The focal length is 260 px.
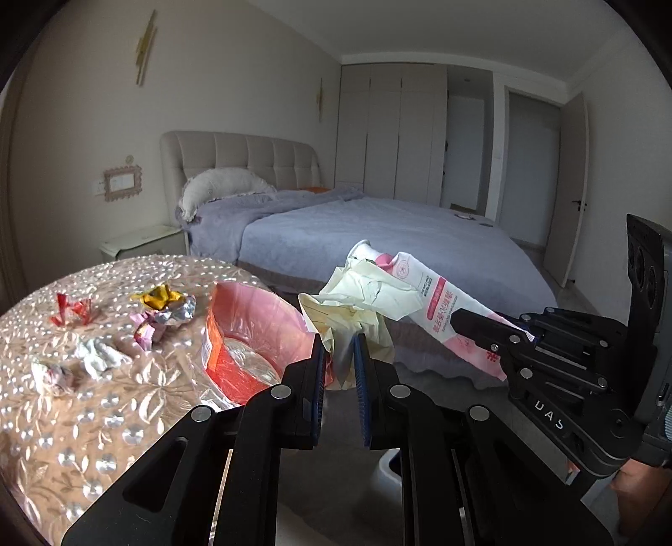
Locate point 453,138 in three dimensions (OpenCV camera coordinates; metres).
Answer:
(1.854, -2.286, 3.381)

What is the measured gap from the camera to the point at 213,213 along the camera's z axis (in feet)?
3.997

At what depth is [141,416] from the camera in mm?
170

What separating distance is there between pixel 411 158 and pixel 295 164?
1513 millimetres

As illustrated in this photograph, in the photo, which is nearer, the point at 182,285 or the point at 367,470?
the point at 182,285

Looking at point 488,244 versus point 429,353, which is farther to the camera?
point 488,244

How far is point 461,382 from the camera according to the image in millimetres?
910

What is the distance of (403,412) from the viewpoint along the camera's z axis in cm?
7.0

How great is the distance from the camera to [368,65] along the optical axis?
8.649ft

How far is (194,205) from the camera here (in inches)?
50.11

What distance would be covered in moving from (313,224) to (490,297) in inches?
30.68

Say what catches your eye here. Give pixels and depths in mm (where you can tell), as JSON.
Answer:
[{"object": "nightstand", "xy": [143, 244], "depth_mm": 1032}, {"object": "tube", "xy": [437, 298], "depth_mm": 173}, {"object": "crumpled pale yellow paper", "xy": [349, 311], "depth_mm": 129}, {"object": "orange snack bag", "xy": [248, 340], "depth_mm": 118}, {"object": "table", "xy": [84, 412]}]

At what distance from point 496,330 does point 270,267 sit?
1.046 m

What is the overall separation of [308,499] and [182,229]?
1.402m

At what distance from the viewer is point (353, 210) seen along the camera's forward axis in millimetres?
1595

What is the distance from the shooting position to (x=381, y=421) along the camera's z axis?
0.068 metres

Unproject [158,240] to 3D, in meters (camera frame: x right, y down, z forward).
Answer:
(-0.943, -0.219, 1.122)

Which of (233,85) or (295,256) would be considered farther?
(233,85)
